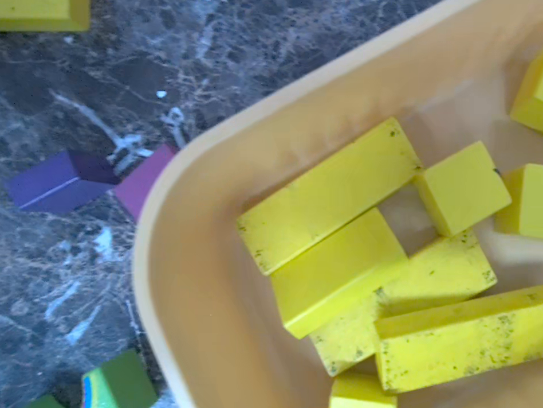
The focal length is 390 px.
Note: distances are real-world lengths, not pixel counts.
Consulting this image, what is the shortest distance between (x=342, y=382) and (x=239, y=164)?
4.07 inches

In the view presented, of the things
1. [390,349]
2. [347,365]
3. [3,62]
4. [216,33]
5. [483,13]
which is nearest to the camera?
[483,13]

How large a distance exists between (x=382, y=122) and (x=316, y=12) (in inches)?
2.53

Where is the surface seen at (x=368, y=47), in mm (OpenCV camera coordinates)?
(35, -51, 133)

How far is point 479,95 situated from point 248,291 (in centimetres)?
15.1

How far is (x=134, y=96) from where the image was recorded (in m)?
0.22

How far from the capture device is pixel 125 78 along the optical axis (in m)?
0.23

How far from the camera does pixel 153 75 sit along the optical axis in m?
0.22

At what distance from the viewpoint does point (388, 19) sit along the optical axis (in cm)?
19.7

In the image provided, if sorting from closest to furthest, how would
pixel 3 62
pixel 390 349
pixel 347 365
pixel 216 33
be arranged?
1. pixel 390 349
2. pixel 347 365
3. pixel 216 33
4. pixel 3 62

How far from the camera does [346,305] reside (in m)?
0.17

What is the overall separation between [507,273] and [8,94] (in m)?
0.27

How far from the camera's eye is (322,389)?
19.2cm

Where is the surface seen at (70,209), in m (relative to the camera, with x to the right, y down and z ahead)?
(-0.098, 0.003, 0.227)

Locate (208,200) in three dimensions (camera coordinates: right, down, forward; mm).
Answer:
(-24, -1, 175)

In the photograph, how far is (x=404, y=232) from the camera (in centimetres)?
18.8

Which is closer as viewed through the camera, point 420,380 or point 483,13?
point 483,13

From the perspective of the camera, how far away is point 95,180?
0.674 ft

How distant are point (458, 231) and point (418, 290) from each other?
3.4cm

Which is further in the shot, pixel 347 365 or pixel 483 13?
pixel 347 365

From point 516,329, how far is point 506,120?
0.322 ft

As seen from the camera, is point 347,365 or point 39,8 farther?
point 39,8

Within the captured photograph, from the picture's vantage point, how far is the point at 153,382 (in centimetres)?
21.4
